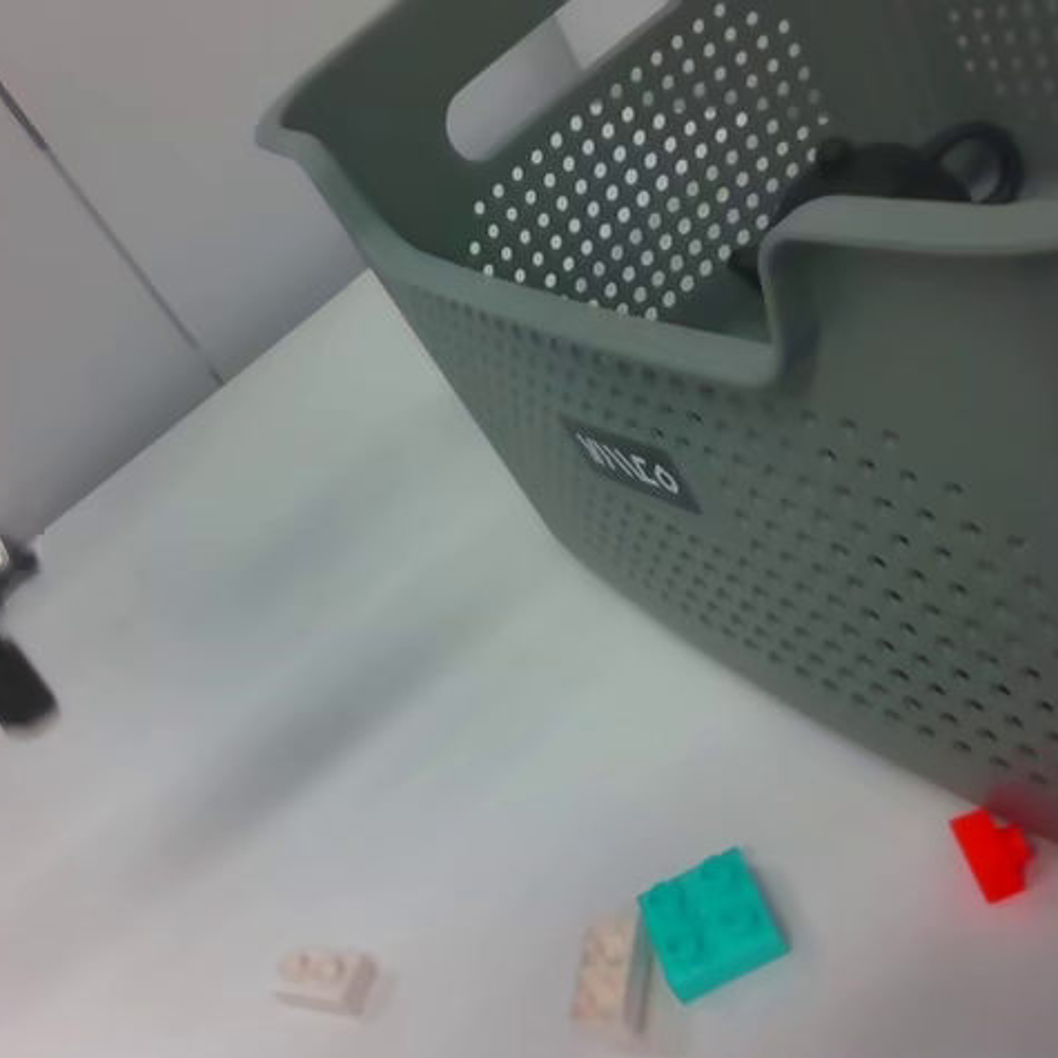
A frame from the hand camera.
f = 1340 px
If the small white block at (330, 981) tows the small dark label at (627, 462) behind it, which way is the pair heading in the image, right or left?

Left.

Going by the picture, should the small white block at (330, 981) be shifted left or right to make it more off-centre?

Left.

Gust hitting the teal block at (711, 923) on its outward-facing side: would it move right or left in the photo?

Left.

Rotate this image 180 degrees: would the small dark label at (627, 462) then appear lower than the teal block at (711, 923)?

Yes.

